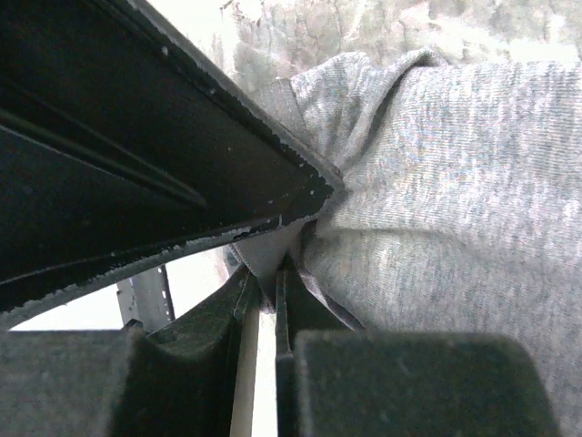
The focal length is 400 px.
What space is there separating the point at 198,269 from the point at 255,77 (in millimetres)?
130

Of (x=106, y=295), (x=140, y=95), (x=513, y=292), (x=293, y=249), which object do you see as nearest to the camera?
(x=140, y=95)

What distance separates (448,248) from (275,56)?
0.09m

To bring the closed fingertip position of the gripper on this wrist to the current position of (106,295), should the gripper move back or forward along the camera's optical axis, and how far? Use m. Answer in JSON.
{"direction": "forward", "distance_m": 0.284}

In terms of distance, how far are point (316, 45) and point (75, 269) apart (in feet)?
0.33

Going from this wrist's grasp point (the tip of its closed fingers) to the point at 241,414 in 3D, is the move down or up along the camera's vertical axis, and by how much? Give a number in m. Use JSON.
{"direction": "down", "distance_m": 0.017}

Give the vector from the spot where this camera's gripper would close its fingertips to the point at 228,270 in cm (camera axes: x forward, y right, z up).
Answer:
(6.3, -2.5, -1.0)

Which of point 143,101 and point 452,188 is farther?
point 452,188

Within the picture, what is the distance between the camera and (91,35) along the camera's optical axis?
6.0cm

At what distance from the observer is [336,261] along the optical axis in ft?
0.41

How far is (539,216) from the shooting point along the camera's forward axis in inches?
3.42

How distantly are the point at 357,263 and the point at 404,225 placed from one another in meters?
0.02

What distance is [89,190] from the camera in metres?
0.07

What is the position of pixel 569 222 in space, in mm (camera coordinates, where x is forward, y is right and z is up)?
(83, 58, -1)

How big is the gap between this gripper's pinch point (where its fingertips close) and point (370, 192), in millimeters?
53

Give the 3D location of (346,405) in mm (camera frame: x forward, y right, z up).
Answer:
(30, 4, -14)

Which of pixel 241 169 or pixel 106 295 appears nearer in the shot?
pixel 241 169

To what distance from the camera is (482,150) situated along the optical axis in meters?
0.10

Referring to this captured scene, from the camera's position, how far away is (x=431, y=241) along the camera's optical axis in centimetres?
10.5

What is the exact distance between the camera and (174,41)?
0.06m

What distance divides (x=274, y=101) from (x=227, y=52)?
0.07m

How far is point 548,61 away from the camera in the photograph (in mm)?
84

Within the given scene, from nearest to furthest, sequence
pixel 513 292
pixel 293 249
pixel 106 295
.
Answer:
pixel 513 292, pixel 293 249, pixel 106 295

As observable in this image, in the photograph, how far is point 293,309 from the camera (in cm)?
9.3

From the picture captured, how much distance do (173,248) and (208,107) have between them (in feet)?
0.10

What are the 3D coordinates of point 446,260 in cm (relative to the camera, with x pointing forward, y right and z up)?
(10.2, 4.0, -1.1)

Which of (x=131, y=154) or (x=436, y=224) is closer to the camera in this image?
(x=131, y=154)
